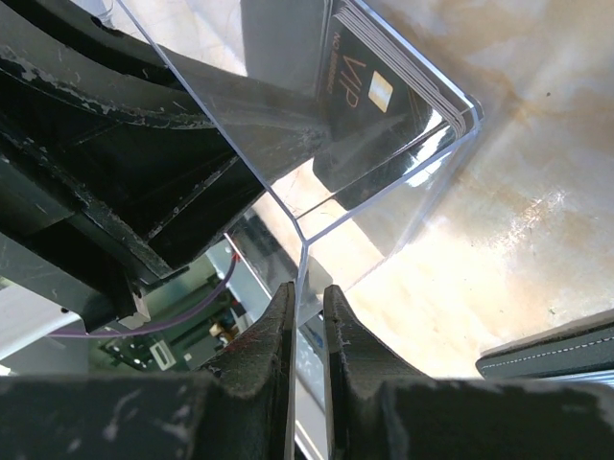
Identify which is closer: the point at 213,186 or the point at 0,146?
the point at 0,146

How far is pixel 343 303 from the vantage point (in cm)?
12.1

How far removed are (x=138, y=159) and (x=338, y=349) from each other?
0.081 m

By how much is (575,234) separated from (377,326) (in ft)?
0.620

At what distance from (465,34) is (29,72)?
98 millimetres

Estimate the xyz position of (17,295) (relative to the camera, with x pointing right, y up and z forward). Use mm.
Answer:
(-254, -58, 371)

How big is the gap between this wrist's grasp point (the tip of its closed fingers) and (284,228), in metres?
0.202

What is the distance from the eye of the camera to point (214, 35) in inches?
9.63

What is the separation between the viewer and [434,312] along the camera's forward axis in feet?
0.653

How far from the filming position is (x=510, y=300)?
143 mm

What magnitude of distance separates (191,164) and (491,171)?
0.093 metres

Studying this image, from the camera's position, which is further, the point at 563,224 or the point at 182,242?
the point at 182,242

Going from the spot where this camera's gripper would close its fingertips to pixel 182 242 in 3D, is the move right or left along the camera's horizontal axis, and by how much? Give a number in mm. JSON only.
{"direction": "left", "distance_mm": 46}

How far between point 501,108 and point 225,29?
168 mm

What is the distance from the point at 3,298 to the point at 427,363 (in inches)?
14.03

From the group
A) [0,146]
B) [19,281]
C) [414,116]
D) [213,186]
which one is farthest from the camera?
[213,186]

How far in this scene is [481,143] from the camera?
0.117 meters

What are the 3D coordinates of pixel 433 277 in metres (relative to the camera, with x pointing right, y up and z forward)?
(0.056, -0.021, 0.182)

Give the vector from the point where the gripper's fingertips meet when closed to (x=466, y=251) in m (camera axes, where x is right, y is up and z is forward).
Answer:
(0.057, 0.014, 0.002)

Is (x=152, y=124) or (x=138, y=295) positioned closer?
(x=152, y=124)

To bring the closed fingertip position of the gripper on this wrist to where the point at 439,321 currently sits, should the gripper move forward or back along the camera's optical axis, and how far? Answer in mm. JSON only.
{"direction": "forward", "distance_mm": 50}

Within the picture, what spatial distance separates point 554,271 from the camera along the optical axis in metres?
0.119

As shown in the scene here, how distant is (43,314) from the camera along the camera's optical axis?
37.8cm

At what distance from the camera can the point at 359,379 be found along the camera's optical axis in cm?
7.0

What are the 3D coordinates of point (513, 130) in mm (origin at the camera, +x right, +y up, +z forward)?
(54, 26, 105)

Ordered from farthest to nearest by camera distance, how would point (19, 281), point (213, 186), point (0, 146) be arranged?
point (213, 186) → point (19, 281) → point (0, 146)

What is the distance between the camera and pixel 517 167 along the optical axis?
11.1cm
